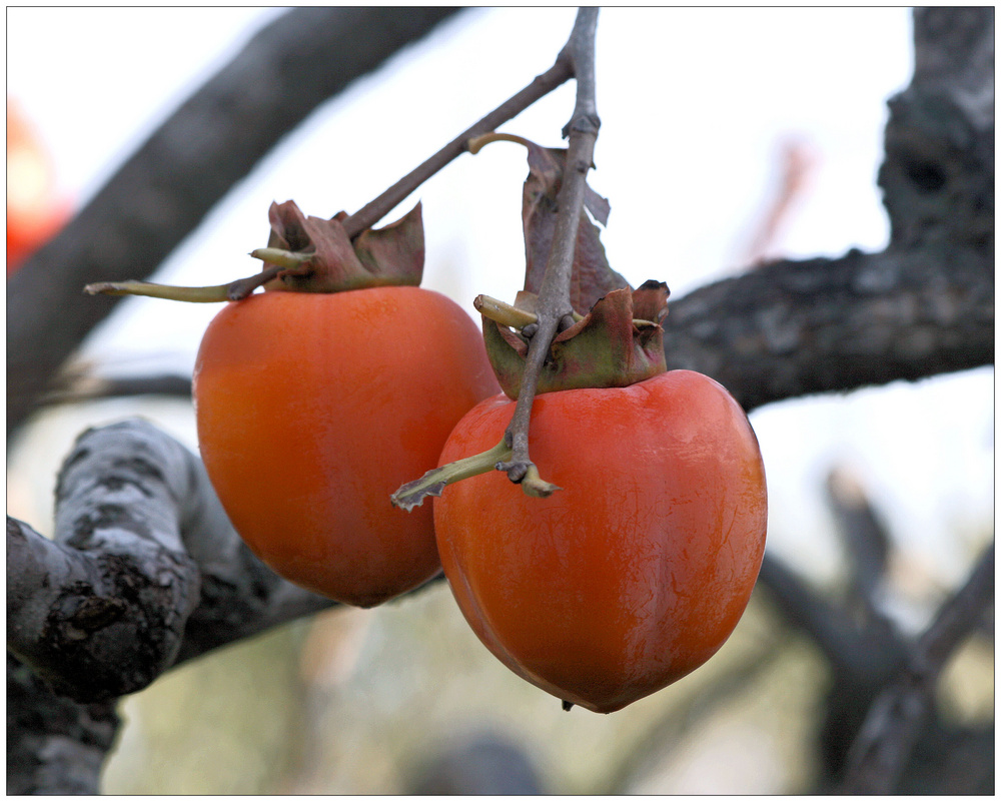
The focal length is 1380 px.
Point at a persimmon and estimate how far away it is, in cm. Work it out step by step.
Pixel: (609, 536)
Edges: (491, 650), (738, 407)
Size in the image = sqrt((738 - 491)^2 + (650 - 407)^2) = 346 px
Physical size: about 7.0 cm
Distance = focal length * physical size / size in the image = 1380 * 7.0 / 346 = 27.9 cm
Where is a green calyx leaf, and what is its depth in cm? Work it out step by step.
Pixel: (588, 344)
Edges: (491, 362), (662, 328)
Size in the image = sqrt((662 - 491)^2 + (362 - 328)^2) = 174 px
Physical size: about 3.6 cm
Distance = focal length * physical size / size in the image = 1380 * 3.6 / 174 = 28.6 cm
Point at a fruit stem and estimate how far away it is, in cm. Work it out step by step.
Pixel: (458, 145)
Edges: (346, 231), (571, 63)
Size in the image = sqrt((571 - 346)^2 + (231 - 63)^2) = 281 px
Physical size: about 6.8 cm
Distance = focal length * physical size / size in the image = 1380 * 6.8 / 281 = 33.4 cm
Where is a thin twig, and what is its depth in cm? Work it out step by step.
Pixel: (562, 247)
Edges: (526, 492), (594, 11)
Size in the image = sqrt((594 - 526)^2 + (492 - 11)^2) = 486 px
Physical size: about 10.4 cm
Distance = focal length * physical size / size in the image = 1380 * 10.4 / 486 = 29.5 cm
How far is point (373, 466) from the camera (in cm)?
30.5
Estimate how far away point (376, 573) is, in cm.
31.6
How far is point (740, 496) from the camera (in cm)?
28.4
